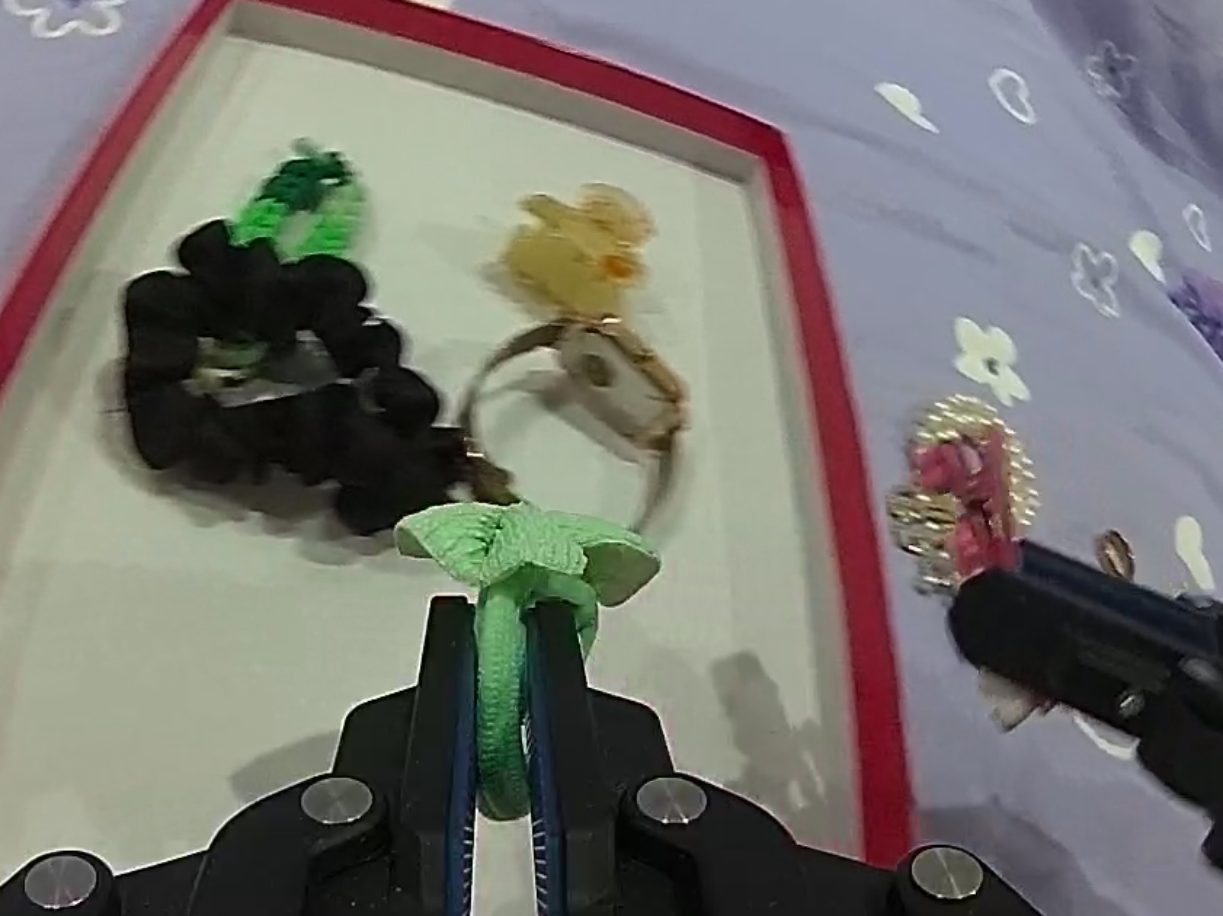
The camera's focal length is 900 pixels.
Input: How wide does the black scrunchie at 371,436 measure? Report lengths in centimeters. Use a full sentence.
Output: The real width of the black scrunchie at 371,436 is roughly 7.5 centimeters.
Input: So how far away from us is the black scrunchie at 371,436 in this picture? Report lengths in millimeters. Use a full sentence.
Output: The distance between the lens and the black scrunchie at 371,436 is 189 millimeters.
